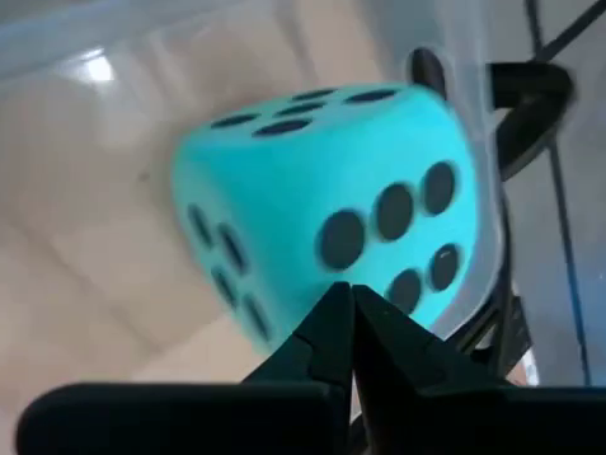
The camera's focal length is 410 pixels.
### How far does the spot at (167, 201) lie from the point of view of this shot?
16.9 cm.

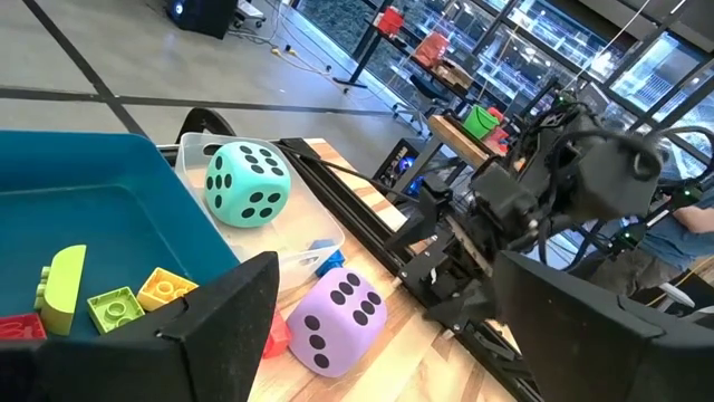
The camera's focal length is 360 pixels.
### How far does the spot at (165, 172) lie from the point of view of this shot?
37.8 cm.

